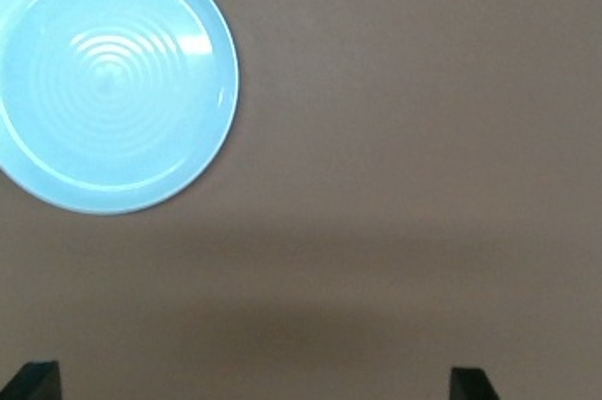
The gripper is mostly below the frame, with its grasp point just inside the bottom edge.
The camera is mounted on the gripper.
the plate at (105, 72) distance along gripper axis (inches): 12.4
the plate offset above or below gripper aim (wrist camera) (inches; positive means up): 2.9
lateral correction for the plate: left
